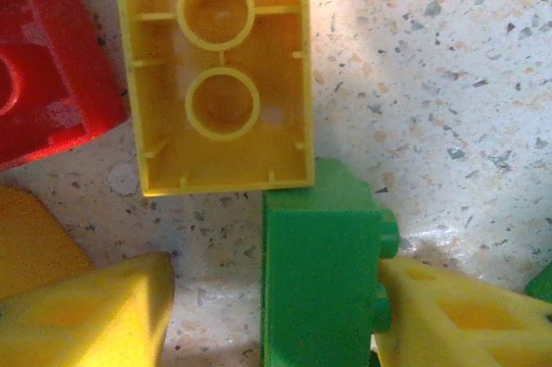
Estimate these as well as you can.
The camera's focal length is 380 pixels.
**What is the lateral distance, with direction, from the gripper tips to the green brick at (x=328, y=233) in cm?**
Probably 1.0 centimetres right.

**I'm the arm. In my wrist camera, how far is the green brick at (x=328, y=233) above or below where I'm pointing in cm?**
It's 3.0 centimetres up.

